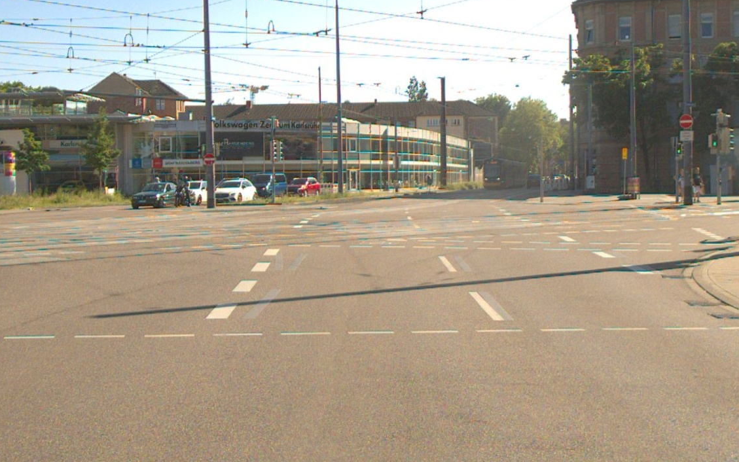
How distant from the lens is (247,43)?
3326 centimetres

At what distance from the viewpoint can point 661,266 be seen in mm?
19250

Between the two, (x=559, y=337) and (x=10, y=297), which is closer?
(x=559, y=337)

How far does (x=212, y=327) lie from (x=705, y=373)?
17.2 ft

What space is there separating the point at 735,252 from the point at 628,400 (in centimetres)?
1492

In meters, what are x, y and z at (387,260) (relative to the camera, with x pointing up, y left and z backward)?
(-0.53, -0.33, -19.95)

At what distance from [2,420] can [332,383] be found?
2.47 metres

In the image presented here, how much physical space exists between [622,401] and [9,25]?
2297cm

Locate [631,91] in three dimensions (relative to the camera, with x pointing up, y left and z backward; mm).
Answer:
(9958, -19549, -78628)

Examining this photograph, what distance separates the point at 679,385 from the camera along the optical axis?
27.0ft

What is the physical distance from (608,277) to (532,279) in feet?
4.43

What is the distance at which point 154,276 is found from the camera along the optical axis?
17.1m

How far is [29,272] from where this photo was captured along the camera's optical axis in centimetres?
1755

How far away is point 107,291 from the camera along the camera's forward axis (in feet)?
49.2

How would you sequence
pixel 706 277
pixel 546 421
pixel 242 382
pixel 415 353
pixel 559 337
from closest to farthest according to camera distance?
pixel 546 421 < pixel 242 382 < pixel 415 353 < pixel 559 337 < pixel 706 277

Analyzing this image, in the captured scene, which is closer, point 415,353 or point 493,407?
point 493,407

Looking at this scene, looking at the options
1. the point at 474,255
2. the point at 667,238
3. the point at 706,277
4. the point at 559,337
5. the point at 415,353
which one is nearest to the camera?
the point at 415,353

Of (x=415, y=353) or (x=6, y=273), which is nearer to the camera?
(x=415, y=353)

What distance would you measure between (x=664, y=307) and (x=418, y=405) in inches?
275

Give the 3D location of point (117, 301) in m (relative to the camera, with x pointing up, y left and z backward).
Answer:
(-0.87, 3.28, -13.79)

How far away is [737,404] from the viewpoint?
7.51 m

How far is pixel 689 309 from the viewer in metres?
13.3

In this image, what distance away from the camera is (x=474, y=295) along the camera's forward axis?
14630 mm
